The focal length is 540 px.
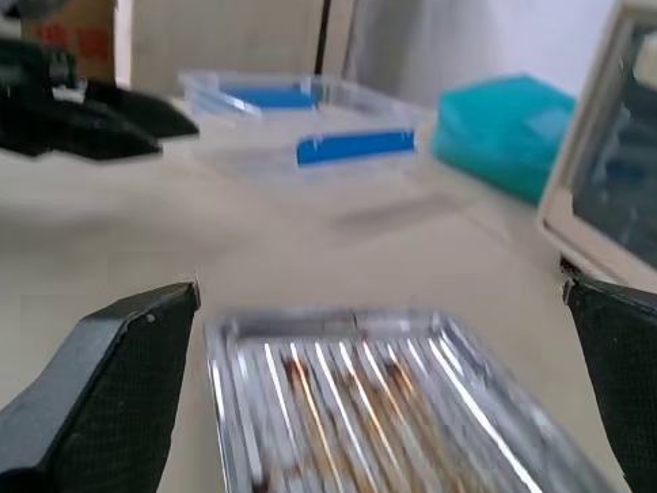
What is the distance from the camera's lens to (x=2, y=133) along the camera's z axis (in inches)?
11.37

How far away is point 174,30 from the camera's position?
3.141ft

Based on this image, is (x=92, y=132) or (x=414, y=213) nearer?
(x=92, y=132)

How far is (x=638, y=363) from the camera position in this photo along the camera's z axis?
7.5 centimetres

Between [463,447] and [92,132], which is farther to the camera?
[92,132]

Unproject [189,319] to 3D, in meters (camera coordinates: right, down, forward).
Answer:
(-0.026, 0.014, 0.100)

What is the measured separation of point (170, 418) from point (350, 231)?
0.332 m

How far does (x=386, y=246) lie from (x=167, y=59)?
2.422 ft

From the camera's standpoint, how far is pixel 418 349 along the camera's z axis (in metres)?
0.273

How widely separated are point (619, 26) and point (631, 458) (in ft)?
1.182

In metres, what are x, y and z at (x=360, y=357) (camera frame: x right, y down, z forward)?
(0.016, 0.055, 0.261)

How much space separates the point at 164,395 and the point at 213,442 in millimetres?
131

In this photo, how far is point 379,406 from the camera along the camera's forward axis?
0.758 feet

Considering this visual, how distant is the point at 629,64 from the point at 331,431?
31.1 centimetres

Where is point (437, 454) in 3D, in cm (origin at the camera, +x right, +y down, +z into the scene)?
(4.4, 8.4, 21.1)

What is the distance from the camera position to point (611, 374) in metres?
0.082

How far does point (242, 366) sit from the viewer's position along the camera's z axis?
24.1 centimetres

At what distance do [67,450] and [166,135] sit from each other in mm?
312

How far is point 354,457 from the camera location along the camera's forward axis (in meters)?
0.204

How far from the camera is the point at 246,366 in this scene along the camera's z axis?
0.791 feet

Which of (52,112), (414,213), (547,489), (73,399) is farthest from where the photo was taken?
(414,213)

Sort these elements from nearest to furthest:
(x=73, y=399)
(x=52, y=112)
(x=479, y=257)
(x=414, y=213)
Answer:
(x=73, y=399)
(x=52, y=112)
(x=479, y=257)
(x=414, y=213)

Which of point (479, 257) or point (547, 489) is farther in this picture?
point (479, 257)
